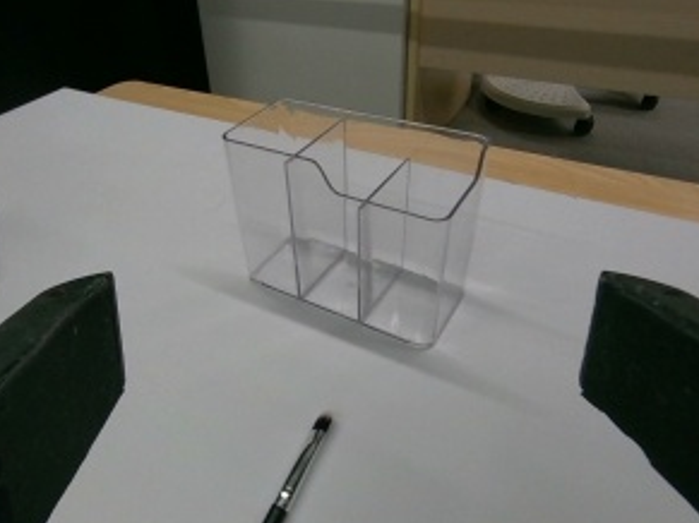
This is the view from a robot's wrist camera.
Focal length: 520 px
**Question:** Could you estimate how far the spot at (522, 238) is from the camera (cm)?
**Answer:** 36.7 centimetres

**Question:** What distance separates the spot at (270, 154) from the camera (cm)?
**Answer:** 26.1 centimetres

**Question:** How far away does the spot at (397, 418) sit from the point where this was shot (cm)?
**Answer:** 25.5 centimetres

